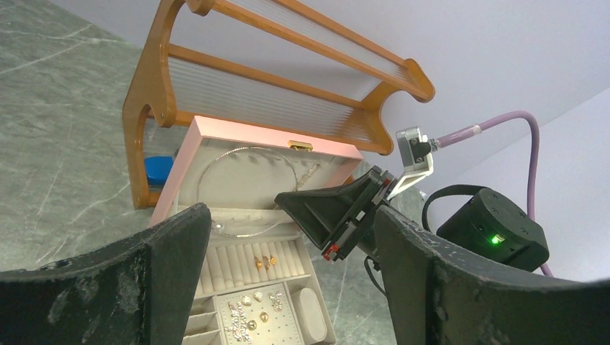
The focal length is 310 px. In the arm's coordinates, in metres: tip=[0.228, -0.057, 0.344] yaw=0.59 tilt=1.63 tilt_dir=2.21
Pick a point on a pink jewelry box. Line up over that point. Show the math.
Pink jewelry box: pixel (240, 183)
Going straight down, the gripper lands: below the image
Offset right in the image ≈ 0.038 m
Offset up in the image ≈ 0.157 m
Image right, in the arm's axes = (cos(yaw), sin(yaw)) = (cos(0.59), sin(0.59)) = (0.831, 0.556)
Image up, in the arm's axes = (-sin(yaw), cos(yaw)) = (-0.556, 0.831)
Move = offset right * image right + offset up * image up = 0.038 * (0.831, 0.556) + 0.157 * (-0.556, 0.831) = (-0.056, 0.152) m
Goal = tip + move = (0.228, -0.057) + (-0.056, 0.152) = (0.172, 0.095) m
Length of the move = sqrt((-0.056)^2 + 0.152^2) = 0.162 m
Already lined up (within 0.02 m)? 0.162 >= 0.02, so no
